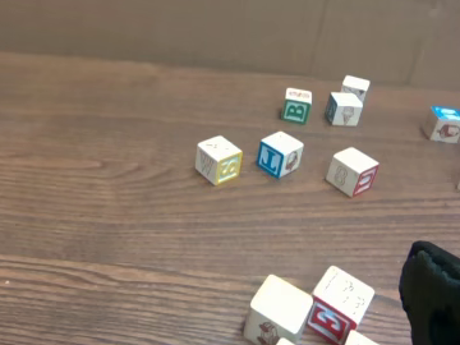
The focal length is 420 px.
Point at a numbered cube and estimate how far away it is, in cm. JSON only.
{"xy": [283, 302], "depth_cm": 24.6}
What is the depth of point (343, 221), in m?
0.353
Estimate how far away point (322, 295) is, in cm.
25.1
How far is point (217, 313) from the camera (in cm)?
27.0
